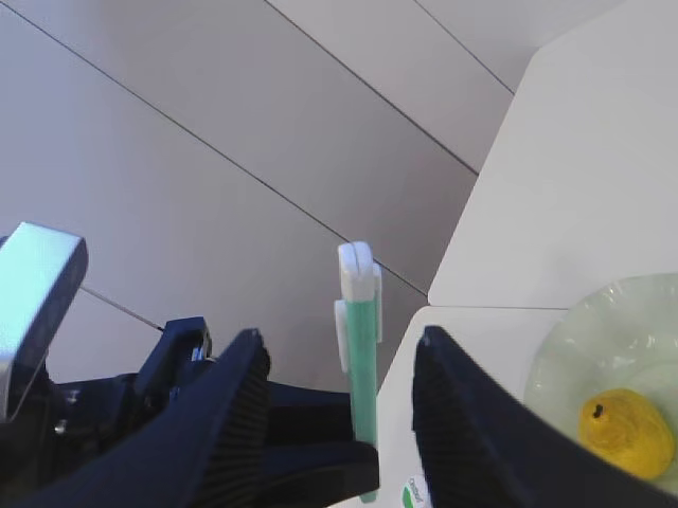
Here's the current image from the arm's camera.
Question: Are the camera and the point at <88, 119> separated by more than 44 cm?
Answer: yes

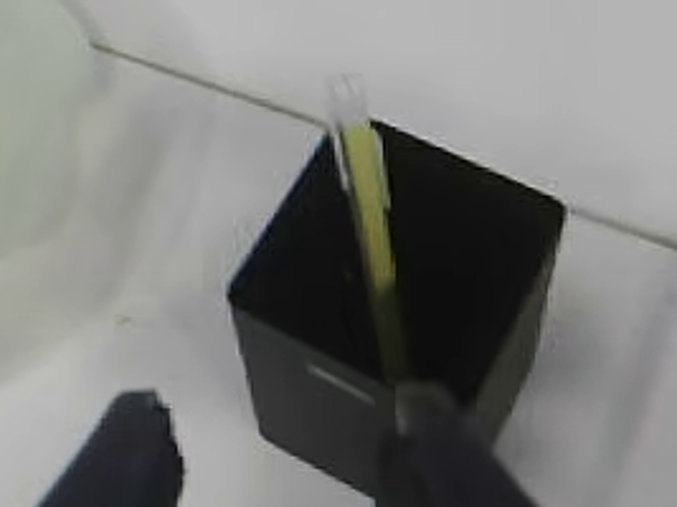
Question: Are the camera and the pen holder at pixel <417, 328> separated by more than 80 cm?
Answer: no

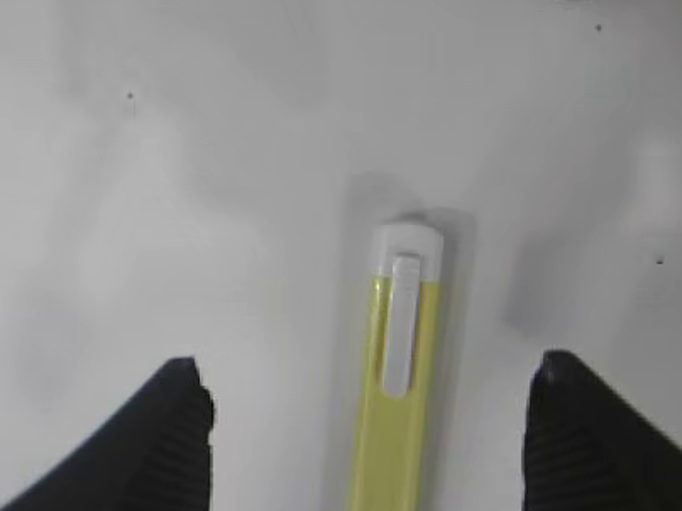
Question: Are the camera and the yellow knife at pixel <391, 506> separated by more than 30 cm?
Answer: no

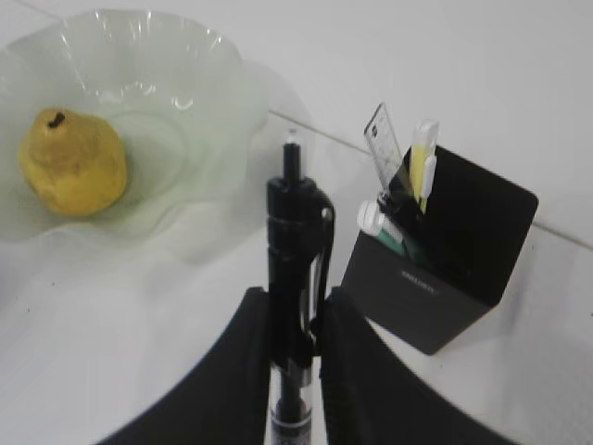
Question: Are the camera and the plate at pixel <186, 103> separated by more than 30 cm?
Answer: yes

